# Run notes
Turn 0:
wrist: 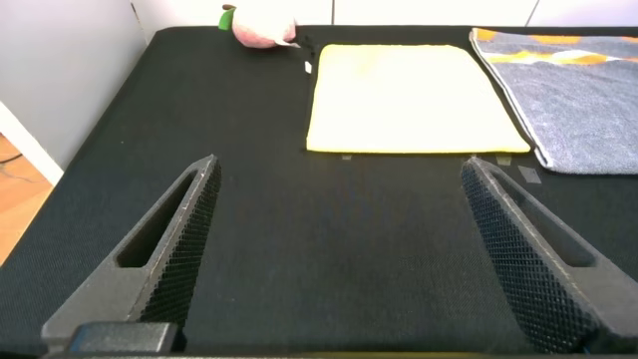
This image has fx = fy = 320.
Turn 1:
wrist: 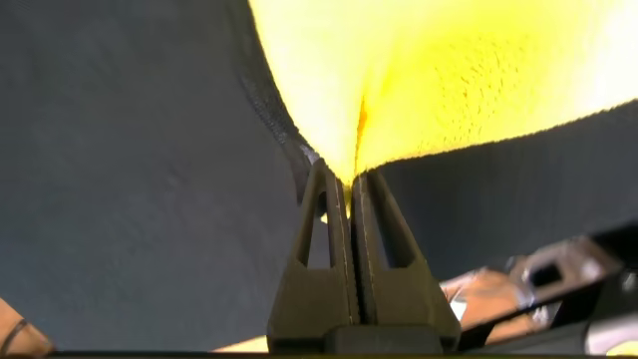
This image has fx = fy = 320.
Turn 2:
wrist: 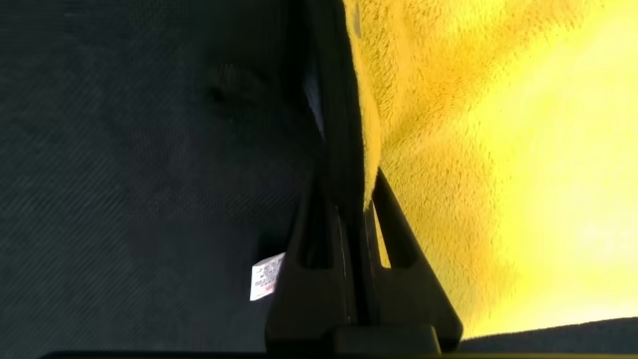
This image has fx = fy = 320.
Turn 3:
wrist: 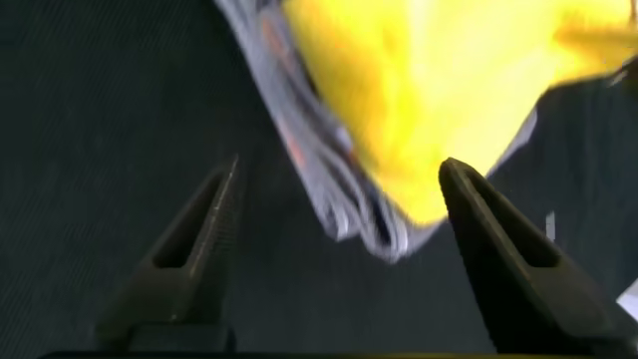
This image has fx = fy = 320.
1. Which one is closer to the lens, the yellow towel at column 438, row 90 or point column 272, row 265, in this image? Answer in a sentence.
I'd say the yellow towel at column 438, row 90.
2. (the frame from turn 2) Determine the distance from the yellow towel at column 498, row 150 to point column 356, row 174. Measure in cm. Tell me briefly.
Looks like 7.1 cm.
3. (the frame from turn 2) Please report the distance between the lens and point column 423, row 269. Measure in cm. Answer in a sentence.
Its depth is about 7.6 cm.
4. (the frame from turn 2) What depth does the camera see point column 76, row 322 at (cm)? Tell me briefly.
About 13.9 cm from the camera.
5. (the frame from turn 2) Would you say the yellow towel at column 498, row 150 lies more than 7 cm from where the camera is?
yes
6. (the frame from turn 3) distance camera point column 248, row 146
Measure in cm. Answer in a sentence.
It's 17.6 cm away.
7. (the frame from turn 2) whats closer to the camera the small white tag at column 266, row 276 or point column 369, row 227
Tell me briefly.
Looks like point column 369, row 227.
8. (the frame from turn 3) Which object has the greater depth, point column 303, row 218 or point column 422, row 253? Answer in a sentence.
It's point column 422, row 253.
